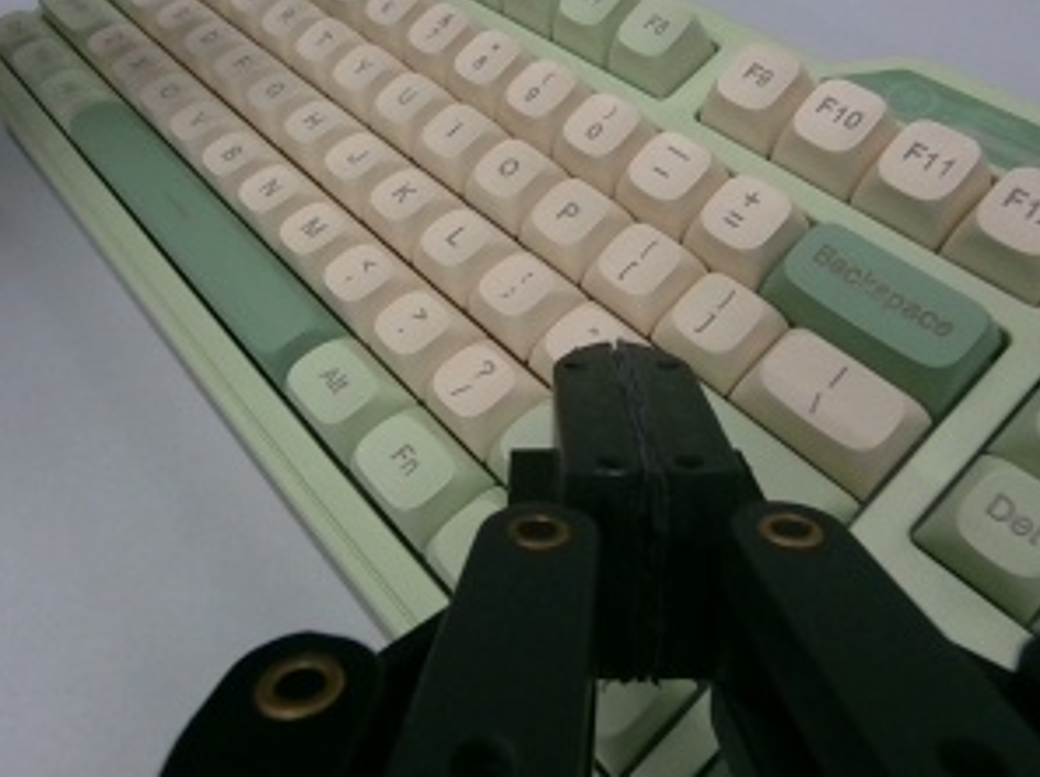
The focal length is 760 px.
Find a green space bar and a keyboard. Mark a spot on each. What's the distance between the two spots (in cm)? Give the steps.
Green space bar: pixel (274, 313), depth ≈ 15.7 cm
Keyboard: pixel (428, 159), depth ≈ 17.2 cm
Difference in the image plane ≈ 4.6 cm
Depth difference = 17.2 − 15.7 = 1.5 cm
Total distance = √(difference in the image plane² + depth difference²) = √(4.6² + 1.5²) = 4.8 cm
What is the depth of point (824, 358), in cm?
12.5
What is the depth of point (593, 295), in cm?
14.8
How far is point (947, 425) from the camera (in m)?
0.12
